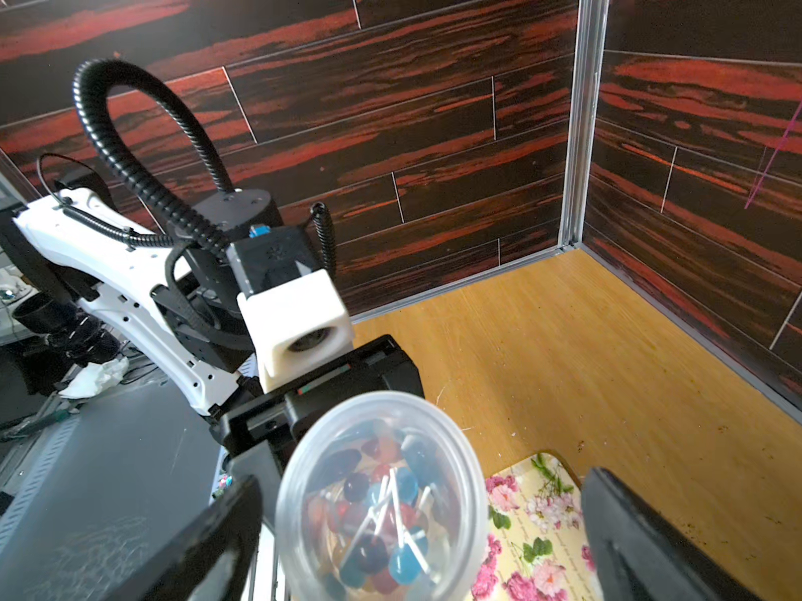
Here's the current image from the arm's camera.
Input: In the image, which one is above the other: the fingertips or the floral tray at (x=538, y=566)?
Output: the fingertips
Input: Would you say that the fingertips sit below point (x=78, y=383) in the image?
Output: yes
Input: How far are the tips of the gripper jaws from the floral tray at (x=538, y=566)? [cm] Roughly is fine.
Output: 40 centimetres
